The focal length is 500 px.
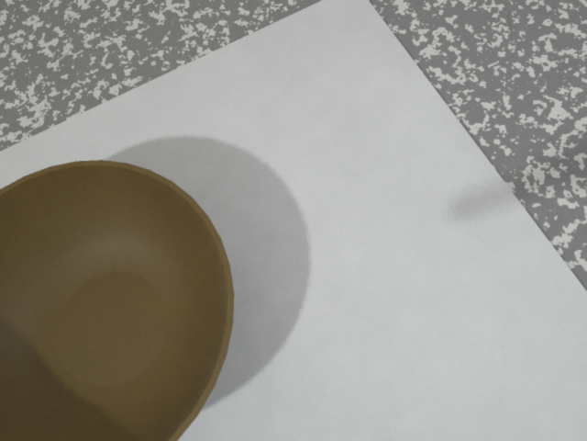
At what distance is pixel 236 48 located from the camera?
0.344 m

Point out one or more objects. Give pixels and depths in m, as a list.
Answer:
- bowl (107, 305): 0.284 m

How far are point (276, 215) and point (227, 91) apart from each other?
0.314 feet

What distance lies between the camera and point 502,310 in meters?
0.270

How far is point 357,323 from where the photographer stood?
0.897 feet

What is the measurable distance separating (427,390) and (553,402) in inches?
2.46

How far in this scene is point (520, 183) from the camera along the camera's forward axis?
297 mm

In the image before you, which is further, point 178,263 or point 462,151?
point 462,151

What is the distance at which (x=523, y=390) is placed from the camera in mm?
255

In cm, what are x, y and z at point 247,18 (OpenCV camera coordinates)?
(-3.3, -14.4, 35.5)

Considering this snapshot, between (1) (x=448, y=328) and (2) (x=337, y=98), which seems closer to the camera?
(1) (x=448, y=328)

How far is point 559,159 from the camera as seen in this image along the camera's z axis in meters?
0.300

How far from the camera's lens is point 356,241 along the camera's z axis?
0.290 m

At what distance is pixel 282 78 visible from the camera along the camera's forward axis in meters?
0.332

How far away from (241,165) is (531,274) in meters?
0.180

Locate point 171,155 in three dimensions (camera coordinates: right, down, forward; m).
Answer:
(-0.078, -0.042, 0.319)

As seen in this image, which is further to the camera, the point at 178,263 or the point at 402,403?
the point at 178,263

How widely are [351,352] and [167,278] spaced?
0.112 m
